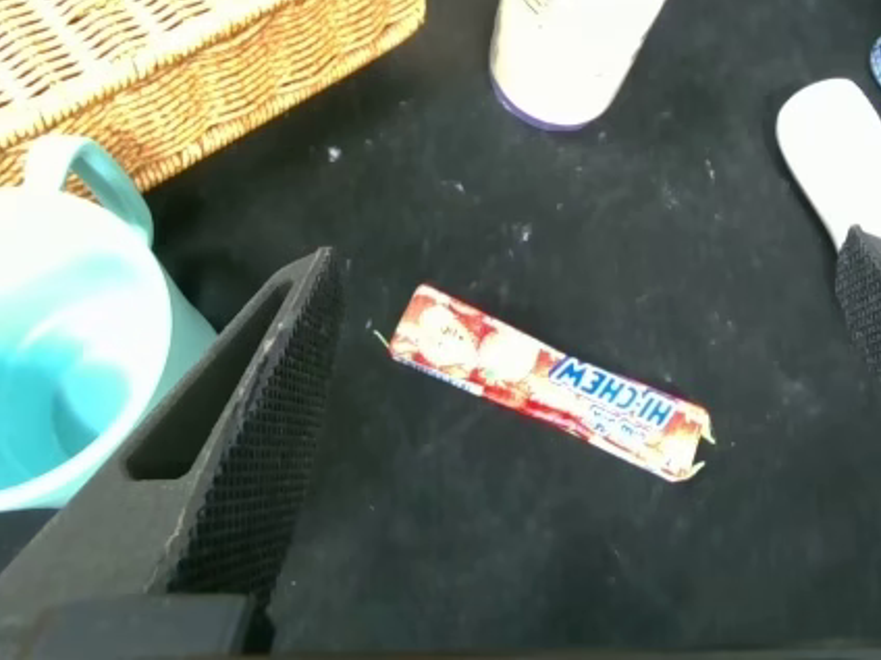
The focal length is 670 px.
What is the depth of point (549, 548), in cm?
25.3
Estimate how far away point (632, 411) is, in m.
0.257
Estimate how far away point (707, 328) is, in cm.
29.7
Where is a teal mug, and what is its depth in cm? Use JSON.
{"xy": [46, 335], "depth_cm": 23.1}
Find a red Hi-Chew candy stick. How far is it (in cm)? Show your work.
Position in the image: (458, 345)
Edges: (401, 318), (695, 449)
Span in the image = √((695 − 401)² + (449 − 318)²) = 322 px
True span ≈ 12.4 cm
Distance = focal length × true span ÷ span in the image = 670 × 12.4 ÷ 322 = 25.8 cm
